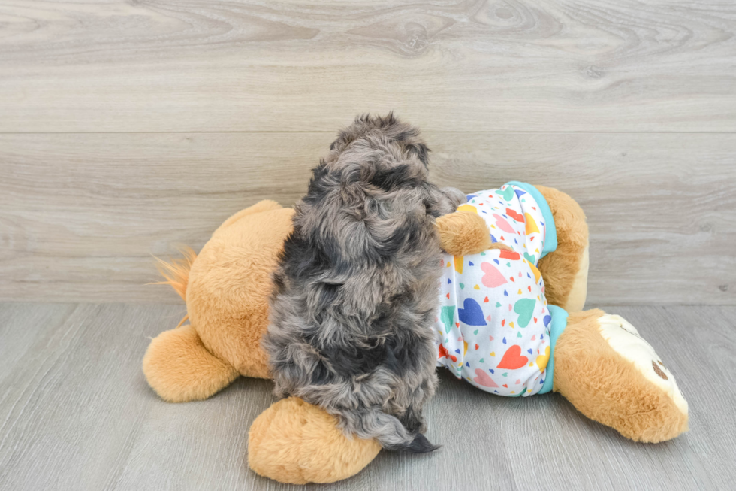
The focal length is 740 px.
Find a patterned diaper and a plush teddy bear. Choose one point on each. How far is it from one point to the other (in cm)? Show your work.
Patterned diaper: pixel (502, 298), depth ≈ 60.1 cm
Plush teddy bear: pixel (473, 329), depth ≈ 60.4 cm
Difference in the image plane ≈ 3.5 cm
Depth difference = 60.4 - 60.1 = 0.3 cm
Distance = √(difference in the image plane² + depth difference²) = √(3.5² + 0.3²) = 3.5 cm
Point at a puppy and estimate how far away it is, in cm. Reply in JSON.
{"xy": [363, 285], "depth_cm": 53.4}
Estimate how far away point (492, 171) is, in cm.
73.3
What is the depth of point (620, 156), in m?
0.725
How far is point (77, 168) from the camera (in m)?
0.748
